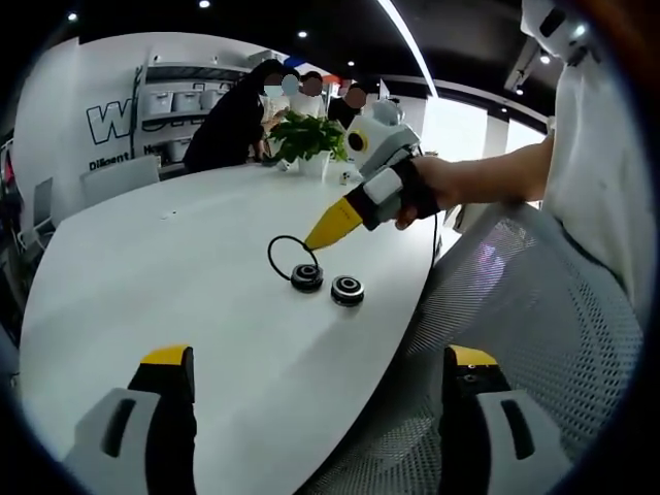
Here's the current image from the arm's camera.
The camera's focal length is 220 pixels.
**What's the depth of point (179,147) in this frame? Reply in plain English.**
Relative to the camera, point (179,147) sits at a depth of 172.6 cm.

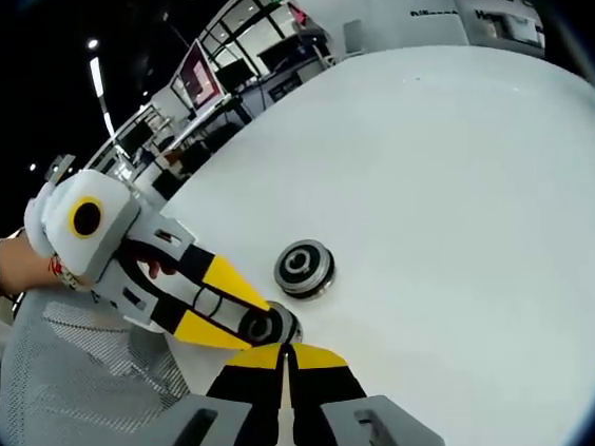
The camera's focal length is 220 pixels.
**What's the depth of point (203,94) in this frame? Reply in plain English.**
Relative to the camera, point (203,94) sits at a depth of 67.5 cm.

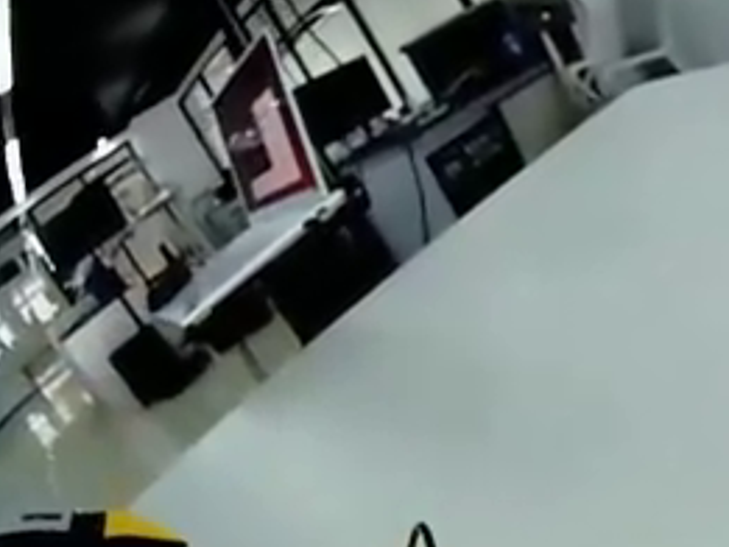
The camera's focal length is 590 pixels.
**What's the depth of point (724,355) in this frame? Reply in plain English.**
Relative to the camera, point (724,355) sits at a depth of 28.2 cm.

